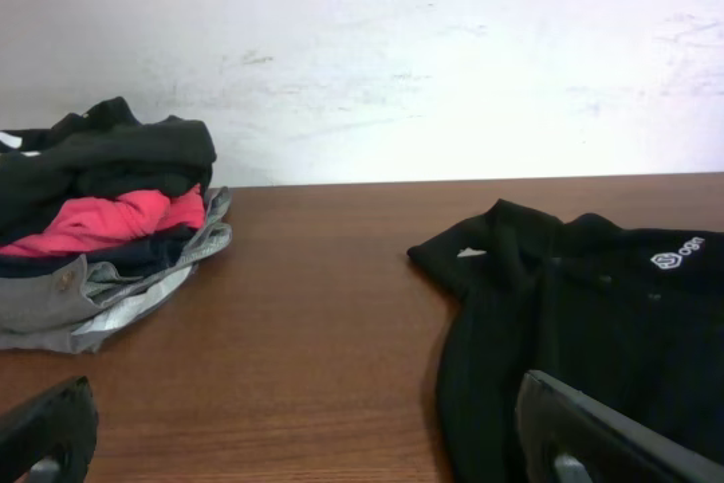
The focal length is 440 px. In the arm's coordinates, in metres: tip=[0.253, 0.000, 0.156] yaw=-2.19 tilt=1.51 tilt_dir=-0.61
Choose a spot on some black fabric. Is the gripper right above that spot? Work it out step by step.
Black fabric: pixel (103, 156)
Spot straight below the gripper: below the picture
Offset right in the picture ≈ -0.178 m
Offset up in the picture ≈ 0.291 m
Picture right, in the arm's axes = (cos(yaw), sin(yaw)) = (cos(-2.19), sin(-2.19)) = (-0.580, -0.814)
Picture up, in the arm's axes = (-sin(yaw), cos(yaw)) = (0.814, -0.580)
Move = offset right × picture right + offset up × picture up = -0.178 × (-0.580, -0.814) + 0.291 × (0.814, -0.580) = (0.340, -0.024) m
Target = tip + move = (0.253, 0.000) + (0.340, -0.024) = (0.593, -0.024) m
Distance to move = √(0.340² + (-0.024)²) = 0.341 m
Lined up (within 0.02 m)? 0.341 ≥ 0.02, so no
